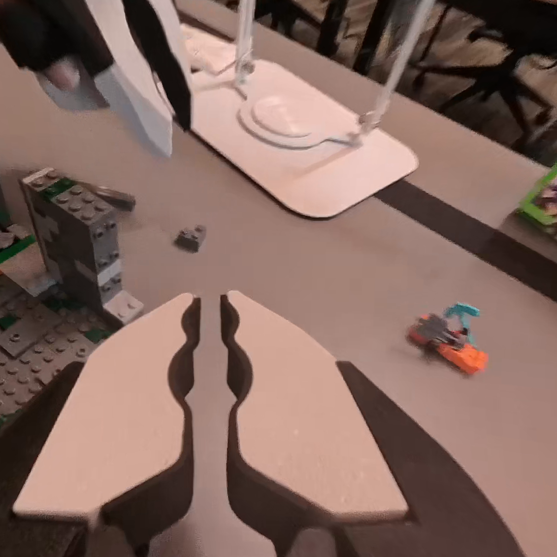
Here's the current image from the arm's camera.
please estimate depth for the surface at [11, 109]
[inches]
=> ~13 inches
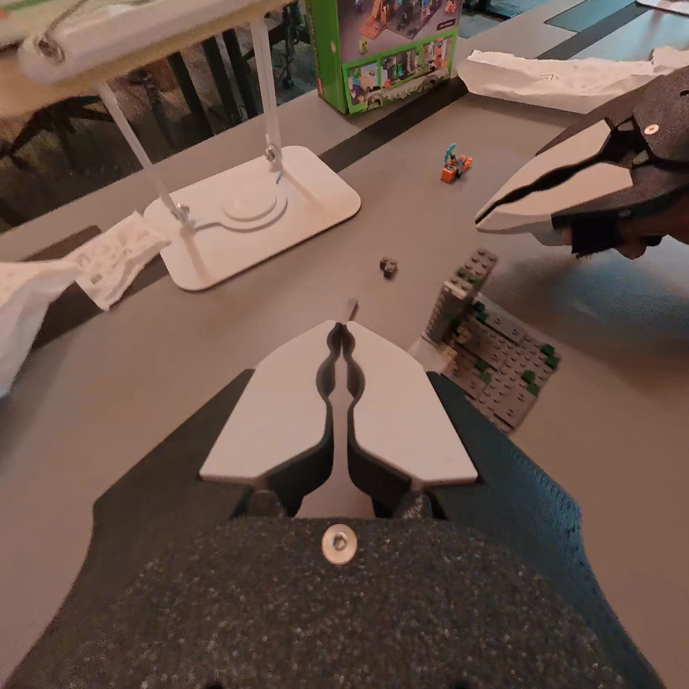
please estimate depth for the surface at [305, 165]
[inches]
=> ~15 inches
